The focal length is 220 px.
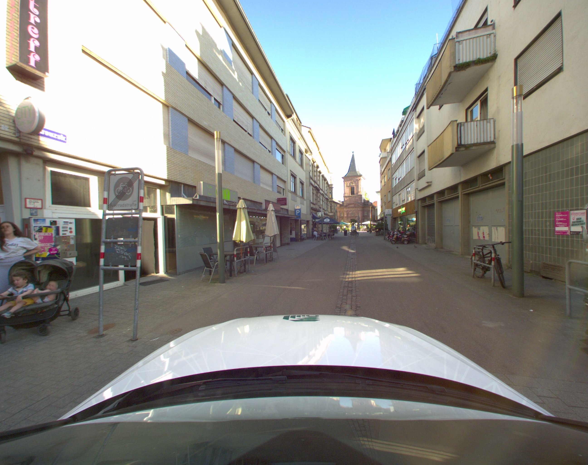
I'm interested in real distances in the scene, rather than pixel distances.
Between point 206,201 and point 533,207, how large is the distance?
34.9 feet

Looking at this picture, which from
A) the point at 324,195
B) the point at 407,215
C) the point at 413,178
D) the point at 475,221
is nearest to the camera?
the point at 475,221

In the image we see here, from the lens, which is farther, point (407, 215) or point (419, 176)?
point (407, 215)

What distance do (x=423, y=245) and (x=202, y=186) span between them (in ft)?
51.9

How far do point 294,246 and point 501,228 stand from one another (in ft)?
44.8

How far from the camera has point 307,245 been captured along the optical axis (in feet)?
65.5

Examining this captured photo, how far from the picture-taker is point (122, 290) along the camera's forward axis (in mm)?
5751

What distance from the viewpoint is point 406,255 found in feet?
39.6

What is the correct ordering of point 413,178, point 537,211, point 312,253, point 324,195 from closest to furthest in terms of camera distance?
point 537,211 < point 312,253 < point 413,178 < point 324,195

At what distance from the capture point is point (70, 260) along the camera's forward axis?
390 centimetres

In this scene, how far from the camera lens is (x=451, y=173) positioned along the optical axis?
1203cm

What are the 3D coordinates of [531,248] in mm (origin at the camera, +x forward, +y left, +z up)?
(6743, -7159, -537)

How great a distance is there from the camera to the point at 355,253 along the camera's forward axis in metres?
14.1

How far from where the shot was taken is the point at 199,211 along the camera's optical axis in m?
8.92

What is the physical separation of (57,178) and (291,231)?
21290 millimetres

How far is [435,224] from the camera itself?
48.4 feet

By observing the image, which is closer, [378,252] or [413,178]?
[378,252]

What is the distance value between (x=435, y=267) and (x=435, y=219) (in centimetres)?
795

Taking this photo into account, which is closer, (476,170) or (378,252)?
(476,170)

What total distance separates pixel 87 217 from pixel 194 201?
277cm

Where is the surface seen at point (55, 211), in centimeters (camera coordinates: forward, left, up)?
(487, 536, 42)

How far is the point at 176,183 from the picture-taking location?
25.8 feet

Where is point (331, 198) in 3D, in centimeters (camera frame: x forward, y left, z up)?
(5829, -892, 862)
